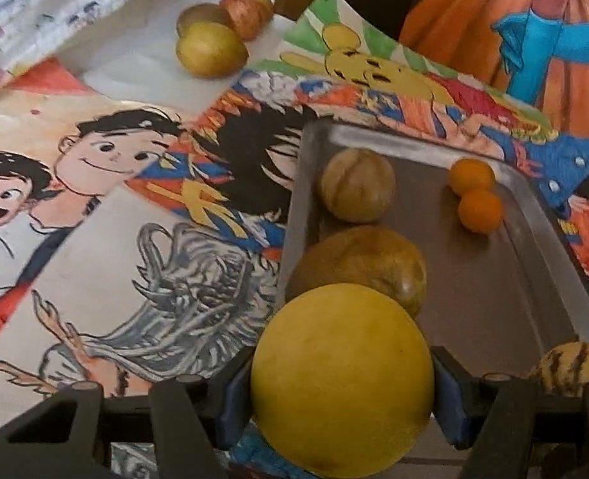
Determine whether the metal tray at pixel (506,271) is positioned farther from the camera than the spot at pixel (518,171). No
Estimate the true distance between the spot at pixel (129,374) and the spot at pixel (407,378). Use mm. 118 millimeters
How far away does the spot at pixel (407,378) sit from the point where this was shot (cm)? 11.6 centimeters
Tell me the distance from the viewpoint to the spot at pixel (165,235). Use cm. 24.3 centimeters
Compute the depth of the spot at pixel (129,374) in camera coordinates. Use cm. 18.2 centimeters
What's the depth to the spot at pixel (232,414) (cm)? 10.9 centimeters
